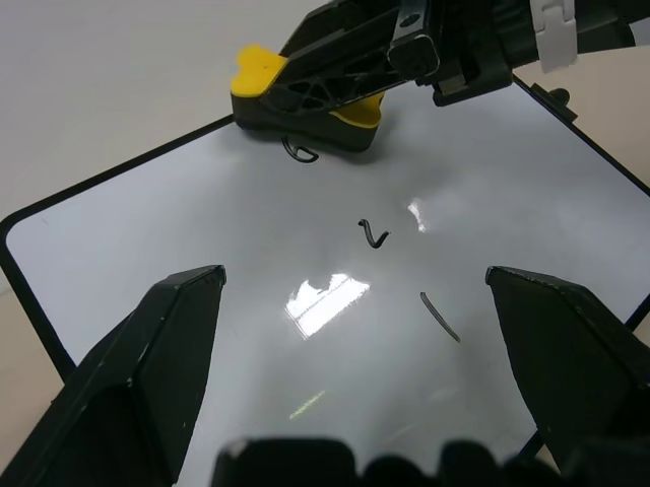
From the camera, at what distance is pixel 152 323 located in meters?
0.067

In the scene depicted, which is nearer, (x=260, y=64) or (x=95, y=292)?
(x=95, y=292)

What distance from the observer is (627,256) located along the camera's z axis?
19.5cm

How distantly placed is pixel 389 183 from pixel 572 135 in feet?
0.402

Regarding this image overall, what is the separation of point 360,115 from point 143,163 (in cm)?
10.2

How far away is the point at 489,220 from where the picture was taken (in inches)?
7.55

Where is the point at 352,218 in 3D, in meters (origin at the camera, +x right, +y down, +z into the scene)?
(0.012, -0.013, 0.181)

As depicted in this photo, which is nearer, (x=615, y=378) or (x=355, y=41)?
(x=615, y=378)

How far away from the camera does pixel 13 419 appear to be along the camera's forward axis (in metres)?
0.128

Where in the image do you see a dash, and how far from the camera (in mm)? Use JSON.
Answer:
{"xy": [438, 316], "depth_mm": 165}

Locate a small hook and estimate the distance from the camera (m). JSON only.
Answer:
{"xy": [376, 245], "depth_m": 0.177}

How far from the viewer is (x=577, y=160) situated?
0.720 ft

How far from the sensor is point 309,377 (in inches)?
5.77

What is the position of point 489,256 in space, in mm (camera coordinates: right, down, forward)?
(75, 4, 182)

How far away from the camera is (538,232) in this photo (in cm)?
19.3

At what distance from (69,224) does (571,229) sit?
0.229 metres

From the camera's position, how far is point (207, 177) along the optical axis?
0.180 m

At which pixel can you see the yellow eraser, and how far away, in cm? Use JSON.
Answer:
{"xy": [258, 74], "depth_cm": 17.8}

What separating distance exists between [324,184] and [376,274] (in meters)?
0.050

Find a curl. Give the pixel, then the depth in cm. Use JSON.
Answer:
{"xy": [297, 153], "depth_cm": 19.4}

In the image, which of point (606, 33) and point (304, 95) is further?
point (304, 95)
